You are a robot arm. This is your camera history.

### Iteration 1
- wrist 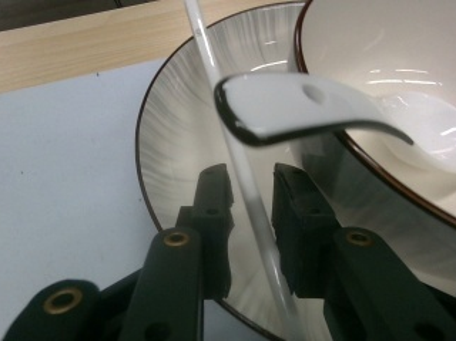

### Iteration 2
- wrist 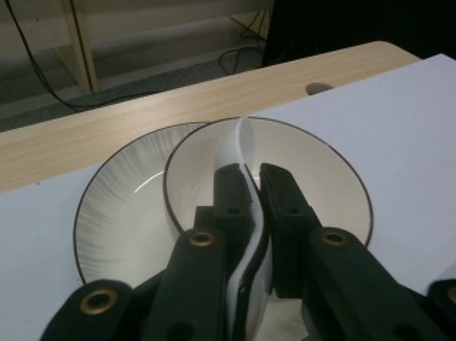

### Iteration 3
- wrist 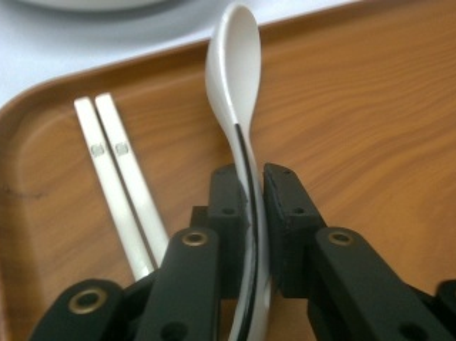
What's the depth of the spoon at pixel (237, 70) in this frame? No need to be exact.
Around 0.11 m.
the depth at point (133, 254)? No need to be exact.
Point (133, 254) sits about 0.10 m away.
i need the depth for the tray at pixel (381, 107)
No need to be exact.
About 0.15 m from the camera.
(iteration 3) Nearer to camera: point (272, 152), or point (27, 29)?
Point (272, 152), I think.
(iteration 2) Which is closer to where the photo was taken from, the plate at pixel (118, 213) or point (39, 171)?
Pretty sure it's the plate at pixel (118, 213).
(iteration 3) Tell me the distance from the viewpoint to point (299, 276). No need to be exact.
That's 0.07 m.
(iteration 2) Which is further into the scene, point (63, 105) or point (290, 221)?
My answer is point (63, 105).
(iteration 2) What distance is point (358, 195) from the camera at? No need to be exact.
0.18 m or so.
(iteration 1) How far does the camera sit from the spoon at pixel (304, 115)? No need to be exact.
Its depth is about 0.06 m.
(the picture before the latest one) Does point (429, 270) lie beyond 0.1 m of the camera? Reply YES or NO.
YES
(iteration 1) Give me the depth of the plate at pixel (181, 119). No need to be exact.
Its depth is about 0.15 m.
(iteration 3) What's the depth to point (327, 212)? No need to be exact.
Point (327, 212) sits about 0.12 m away.
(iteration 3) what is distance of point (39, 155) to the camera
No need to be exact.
0.12 m from the camera.
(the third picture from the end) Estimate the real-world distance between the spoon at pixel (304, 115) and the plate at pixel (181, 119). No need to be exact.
My estimate is 0.10 m.
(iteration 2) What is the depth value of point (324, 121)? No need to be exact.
It's 0.34 m away.
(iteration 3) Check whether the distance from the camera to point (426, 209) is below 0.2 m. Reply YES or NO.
YES
